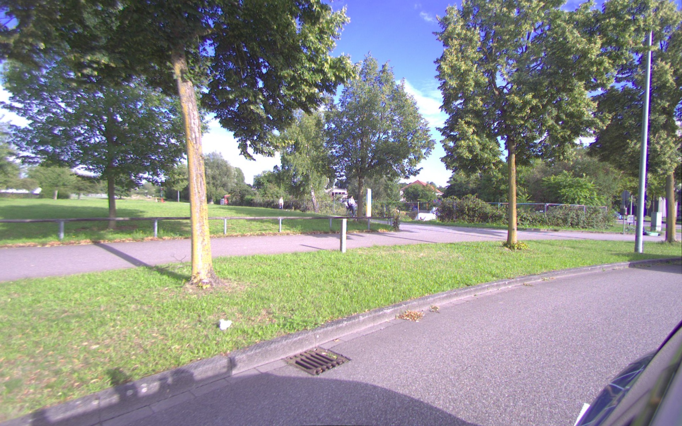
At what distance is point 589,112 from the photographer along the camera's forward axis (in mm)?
11204

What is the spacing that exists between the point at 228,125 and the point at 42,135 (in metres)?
5.92

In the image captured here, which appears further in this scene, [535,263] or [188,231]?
[188,231]

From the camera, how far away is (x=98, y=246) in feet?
30.1

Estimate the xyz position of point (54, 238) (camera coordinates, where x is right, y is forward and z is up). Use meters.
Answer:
(-7.53, 9.41, -0.75)

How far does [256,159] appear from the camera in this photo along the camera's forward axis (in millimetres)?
8546

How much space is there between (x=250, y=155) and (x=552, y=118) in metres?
9.70

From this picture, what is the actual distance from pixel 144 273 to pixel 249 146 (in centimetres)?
349

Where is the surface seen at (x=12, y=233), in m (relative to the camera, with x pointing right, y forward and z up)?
(-9.57, 10.43, -0.70)

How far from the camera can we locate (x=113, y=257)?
7.91m

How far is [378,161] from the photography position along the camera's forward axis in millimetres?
17672

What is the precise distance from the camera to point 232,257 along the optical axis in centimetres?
813

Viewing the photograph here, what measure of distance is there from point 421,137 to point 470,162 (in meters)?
7.33

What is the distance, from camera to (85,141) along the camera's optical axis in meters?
11.7

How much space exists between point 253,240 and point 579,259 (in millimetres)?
9524

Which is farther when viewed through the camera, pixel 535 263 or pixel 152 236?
pixel 152 236

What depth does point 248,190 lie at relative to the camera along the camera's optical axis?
66261mm

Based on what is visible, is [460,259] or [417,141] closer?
[460,259]

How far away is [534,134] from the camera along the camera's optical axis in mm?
11299

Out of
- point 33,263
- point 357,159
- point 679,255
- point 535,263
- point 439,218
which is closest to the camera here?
point 33,263

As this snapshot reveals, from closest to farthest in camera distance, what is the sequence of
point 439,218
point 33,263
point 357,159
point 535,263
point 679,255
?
point 33,263, point 535,263, point 679,255, point 357,159, point 439,218

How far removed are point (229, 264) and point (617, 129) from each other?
60.4 ft

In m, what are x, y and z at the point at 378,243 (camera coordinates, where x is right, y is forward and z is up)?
(1.46, 12.25, -1.15)
